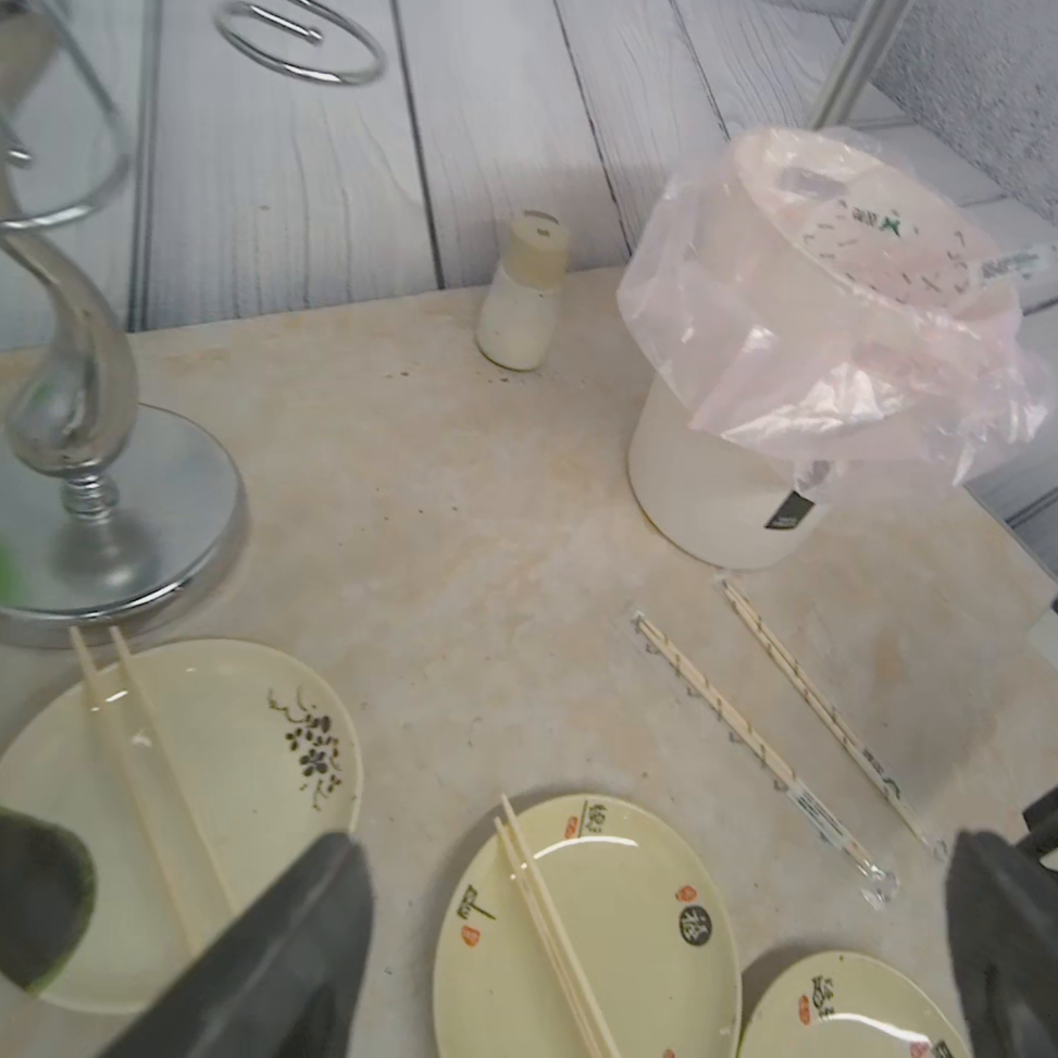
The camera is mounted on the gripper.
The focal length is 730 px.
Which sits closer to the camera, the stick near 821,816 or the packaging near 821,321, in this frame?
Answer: The packaging, by the look of it.
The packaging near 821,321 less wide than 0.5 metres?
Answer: yes
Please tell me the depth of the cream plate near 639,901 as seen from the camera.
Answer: Estimated at 37.8 centimetres.
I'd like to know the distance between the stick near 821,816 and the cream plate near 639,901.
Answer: 13.2 centimetres or so.
